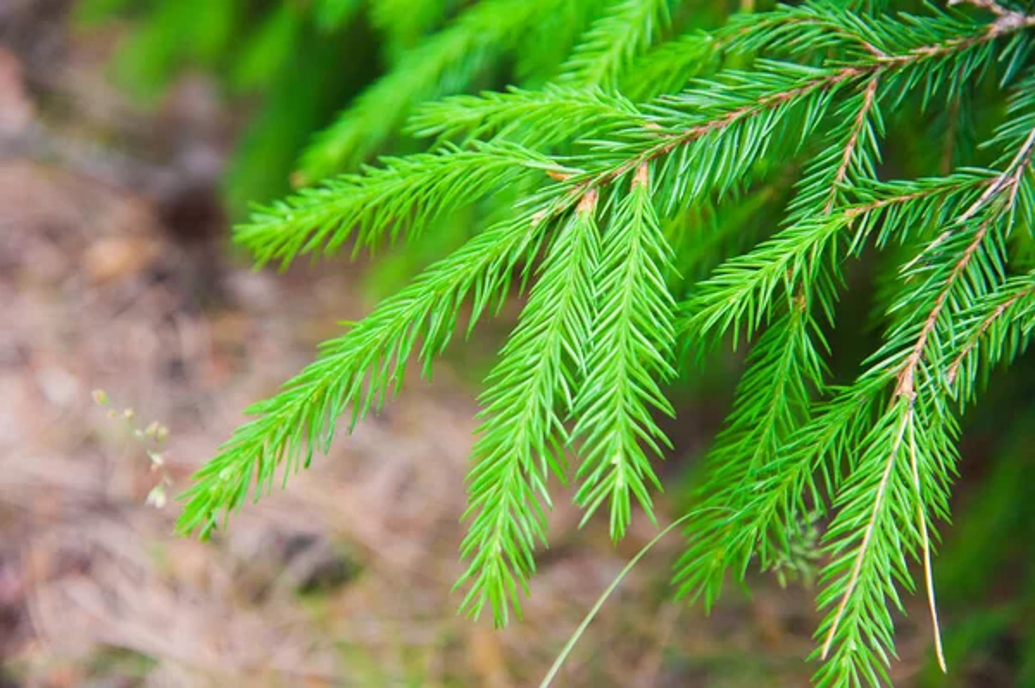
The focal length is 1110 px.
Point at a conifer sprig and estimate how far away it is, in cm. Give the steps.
Position in the image: (528, 419)
Edges: (476, 612), (590, 192)
Span in pixels = sqrt((590 - 476)**2 + (612 - 192)**2) = 435 px
True span ~ 10.0 cm
Distance = focal length * true span / span in pixels = 1110 * 10.0 / 435 = 25.5 cm
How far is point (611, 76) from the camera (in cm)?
30.5
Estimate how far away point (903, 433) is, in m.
0.249
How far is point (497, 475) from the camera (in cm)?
25.1
